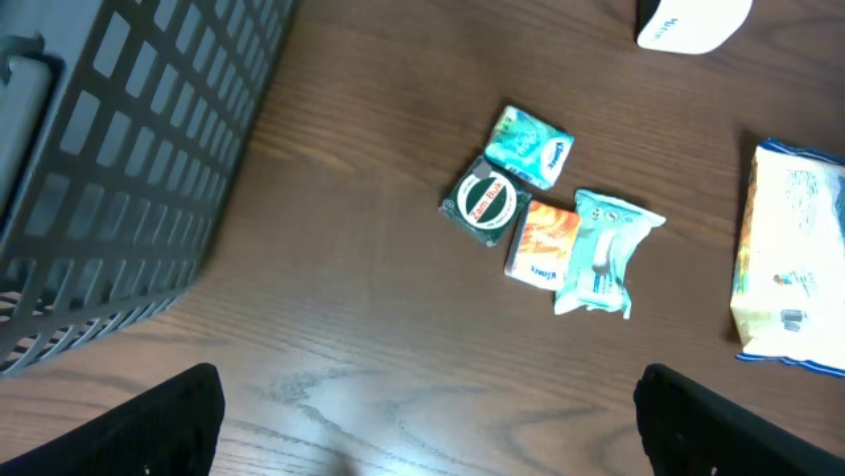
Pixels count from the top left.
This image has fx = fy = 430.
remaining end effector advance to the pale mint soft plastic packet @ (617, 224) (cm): 29.5
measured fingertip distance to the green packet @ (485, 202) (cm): 31.9
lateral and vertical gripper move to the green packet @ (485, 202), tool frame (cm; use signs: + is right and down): (5.6, 7.5)
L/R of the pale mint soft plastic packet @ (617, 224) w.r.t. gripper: right
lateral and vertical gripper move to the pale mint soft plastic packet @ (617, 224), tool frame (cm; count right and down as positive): (17.9, 9.2)
